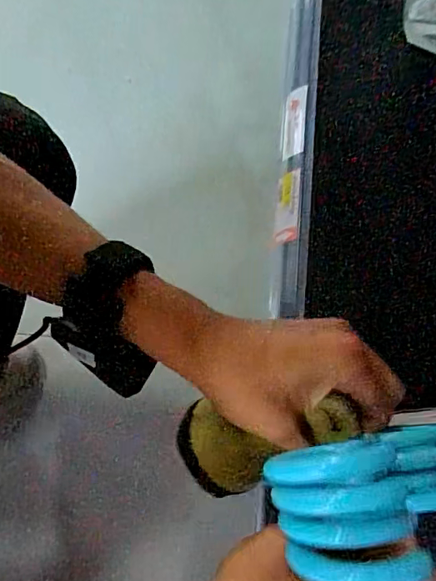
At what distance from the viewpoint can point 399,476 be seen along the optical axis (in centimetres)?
25.1

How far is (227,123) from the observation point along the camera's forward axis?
3.016ft

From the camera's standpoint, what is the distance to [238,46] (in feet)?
2.669

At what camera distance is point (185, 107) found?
902 millimetres

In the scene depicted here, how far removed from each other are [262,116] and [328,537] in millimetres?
813

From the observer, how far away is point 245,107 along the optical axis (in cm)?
90.5

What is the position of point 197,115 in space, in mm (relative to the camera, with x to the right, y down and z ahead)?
(-35, -318, 909)

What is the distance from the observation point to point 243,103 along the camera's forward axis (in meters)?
0.895

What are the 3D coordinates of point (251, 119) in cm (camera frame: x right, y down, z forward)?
(6.6, -31.6, 92.0)

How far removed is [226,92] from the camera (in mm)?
869

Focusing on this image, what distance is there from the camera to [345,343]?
10.37 inches

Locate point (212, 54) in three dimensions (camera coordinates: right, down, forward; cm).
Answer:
(-0.5, -38.4, 81.9)

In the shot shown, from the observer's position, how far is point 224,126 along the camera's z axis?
921 mm
